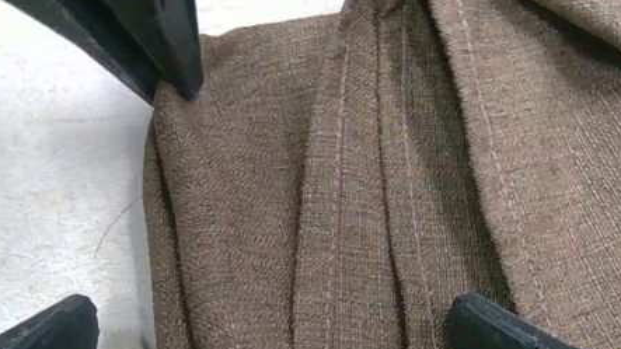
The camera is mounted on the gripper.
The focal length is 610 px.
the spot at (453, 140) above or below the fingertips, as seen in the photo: Above.
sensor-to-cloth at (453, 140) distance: 165 mm.
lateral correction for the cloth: Right.
